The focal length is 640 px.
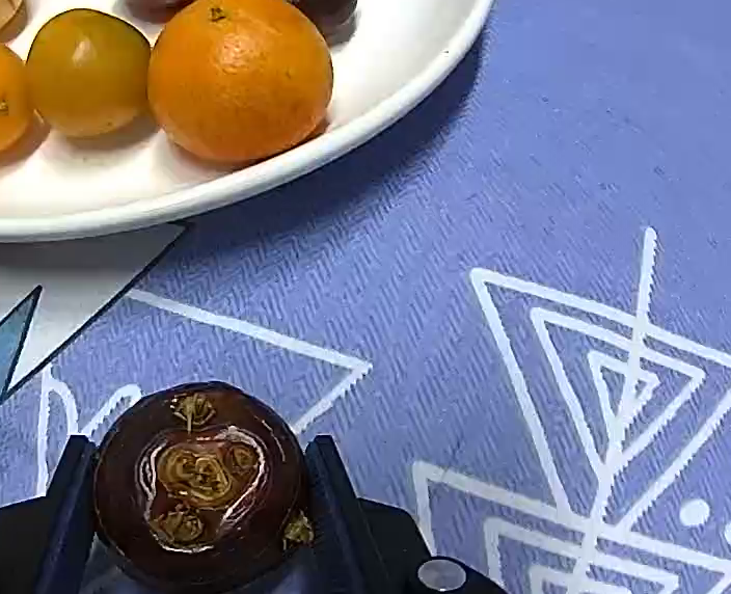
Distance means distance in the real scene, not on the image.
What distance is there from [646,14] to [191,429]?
0.715 feet

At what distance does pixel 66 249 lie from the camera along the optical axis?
0.163m

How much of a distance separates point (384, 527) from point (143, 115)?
137mm

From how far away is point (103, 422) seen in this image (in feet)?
0.471

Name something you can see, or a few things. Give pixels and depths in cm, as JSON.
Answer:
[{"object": "blue patterned tablecloth", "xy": [668, 52], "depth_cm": 20.3}]

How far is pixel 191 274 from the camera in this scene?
16.1 centimetres

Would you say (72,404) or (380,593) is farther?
(72,404)

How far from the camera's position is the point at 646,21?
209mm

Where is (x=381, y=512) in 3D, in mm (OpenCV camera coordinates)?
(4, 33, 96)

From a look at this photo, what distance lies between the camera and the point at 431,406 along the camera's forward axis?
149 millimetres

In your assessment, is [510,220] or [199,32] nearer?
[199,32]

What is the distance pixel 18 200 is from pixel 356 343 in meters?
0.101

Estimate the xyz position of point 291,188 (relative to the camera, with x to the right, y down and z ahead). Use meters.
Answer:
(-0.020, -0.030, 0.173)

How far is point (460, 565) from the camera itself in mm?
83

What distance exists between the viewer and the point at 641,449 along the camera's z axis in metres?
0.147

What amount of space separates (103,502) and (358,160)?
0.377 feet

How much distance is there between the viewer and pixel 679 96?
19.4cm

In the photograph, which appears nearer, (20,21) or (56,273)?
(56,273)
